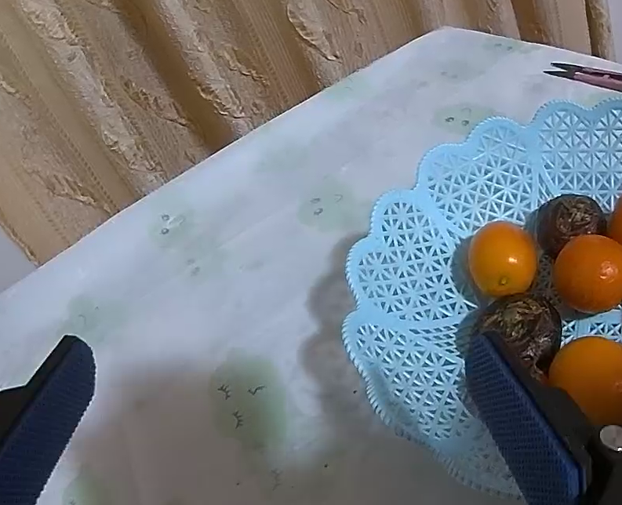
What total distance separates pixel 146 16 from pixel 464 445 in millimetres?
609

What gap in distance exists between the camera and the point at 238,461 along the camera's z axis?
232 mm

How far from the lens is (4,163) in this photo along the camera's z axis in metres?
0.552

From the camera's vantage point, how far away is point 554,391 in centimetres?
8.8

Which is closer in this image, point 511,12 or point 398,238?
point 398,238

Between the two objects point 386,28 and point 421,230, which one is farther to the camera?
point 386,28

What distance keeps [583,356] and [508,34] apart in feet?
2.551

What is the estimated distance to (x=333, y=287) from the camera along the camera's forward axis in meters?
0.297

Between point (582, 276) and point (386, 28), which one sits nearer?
point (582, 276)

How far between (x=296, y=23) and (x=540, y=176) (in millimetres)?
457

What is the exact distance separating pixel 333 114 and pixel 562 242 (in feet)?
0.927

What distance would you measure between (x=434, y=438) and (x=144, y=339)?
23.5cm

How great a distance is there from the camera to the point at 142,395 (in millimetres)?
289

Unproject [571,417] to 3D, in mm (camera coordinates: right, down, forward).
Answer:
(50, 33, 80)

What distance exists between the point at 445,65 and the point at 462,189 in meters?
0.244

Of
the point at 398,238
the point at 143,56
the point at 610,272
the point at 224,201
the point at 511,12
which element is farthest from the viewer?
the point at 511,12

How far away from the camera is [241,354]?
0.285 meters

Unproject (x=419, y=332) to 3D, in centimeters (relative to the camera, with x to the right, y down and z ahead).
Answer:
(5.1, 3.8, 22.3)

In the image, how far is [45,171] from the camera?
1.965 ft

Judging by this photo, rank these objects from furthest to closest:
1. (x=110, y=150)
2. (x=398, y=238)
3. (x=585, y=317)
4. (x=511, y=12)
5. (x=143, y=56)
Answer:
(x=511, y=12) > (x=143, y=56) > (x=110, y=150) > (x=398, y=238) > (x=585, y=317)

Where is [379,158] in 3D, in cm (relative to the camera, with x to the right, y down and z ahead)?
(5.4, -7.4, 37.3)

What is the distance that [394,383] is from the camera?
0.612 ft

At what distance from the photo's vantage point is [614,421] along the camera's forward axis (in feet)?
0.490
